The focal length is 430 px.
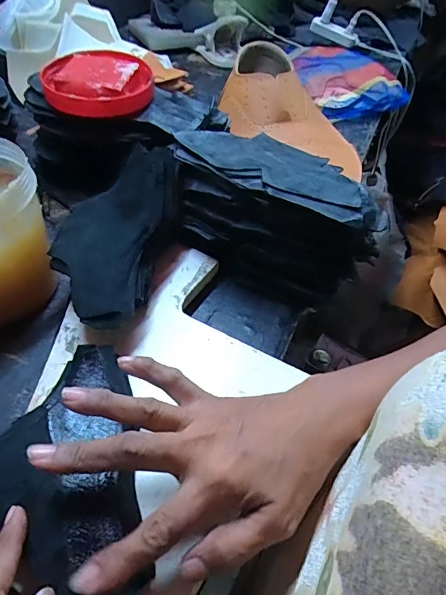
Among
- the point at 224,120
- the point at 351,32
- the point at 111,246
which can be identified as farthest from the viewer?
the point at 351,32

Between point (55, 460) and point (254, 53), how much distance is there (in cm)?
62.6

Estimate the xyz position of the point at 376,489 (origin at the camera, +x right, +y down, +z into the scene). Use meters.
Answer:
(0.065, 0.081, 0.183)

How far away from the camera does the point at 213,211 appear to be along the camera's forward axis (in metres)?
0.409

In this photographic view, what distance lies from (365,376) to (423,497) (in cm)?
12.9

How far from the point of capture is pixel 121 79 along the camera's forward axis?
46.5 centimetres

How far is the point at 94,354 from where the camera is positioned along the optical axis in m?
0.301

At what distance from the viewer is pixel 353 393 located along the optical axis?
10.85 inches

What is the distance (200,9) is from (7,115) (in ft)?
1.866

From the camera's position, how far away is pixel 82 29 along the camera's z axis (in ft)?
2.387

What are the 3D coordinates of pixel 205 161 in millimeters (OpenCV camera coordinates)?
(-16, -126, 401)

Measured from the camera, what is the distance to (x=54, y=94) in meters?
0.446

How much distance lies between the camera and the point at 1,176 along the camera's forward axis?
39.3cm

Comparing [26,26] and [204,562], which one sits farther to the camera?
[26,26]

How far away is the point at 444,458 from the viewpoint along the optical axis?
0.171 meters

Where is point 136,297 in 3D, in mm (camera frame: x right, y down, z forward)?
(-70, 0, 347)

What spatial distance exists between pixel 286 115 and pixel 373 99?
0.201 m

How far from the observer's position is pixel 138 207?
37.7 cm

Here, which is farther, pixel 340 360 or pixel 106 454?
pixel 340 360

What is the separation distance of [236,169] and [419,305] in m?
0.779

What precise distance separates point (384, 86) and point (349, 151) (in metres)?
0.185

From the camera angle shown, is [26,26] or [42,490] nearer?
[42,490]

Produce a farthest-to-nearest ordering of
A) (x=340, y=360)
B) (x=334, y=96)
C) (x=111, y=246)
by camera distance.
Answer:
(x=340, y=360), (x=334, y=96), (x=111, y=246)
